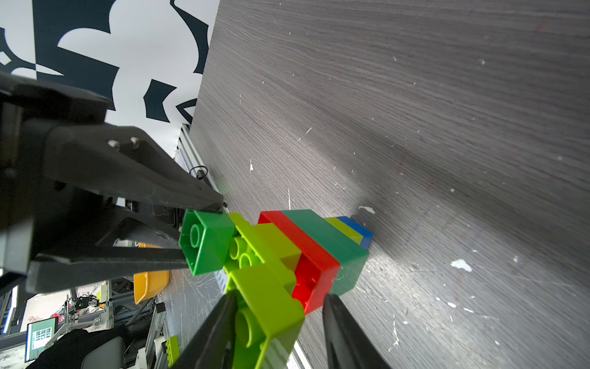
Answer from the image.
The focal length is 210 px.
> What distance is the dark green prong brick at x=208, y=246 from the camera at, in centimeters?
Estimated at 11.8 centimeters.
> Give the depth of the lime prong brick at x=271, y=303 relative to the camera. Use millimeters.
Its depth is about 83 millimeters.
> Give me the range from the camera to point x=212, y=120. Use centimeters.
It's about 47.4 centimeters away.
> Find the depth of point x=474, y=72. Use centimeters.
It's roughly 14.3 centimeters from the lens.
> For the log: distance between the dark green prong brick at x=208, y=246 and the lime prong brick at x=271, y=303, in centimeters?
I get 5.3 centimeters.
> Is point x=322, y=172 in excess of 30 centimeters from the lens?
No.
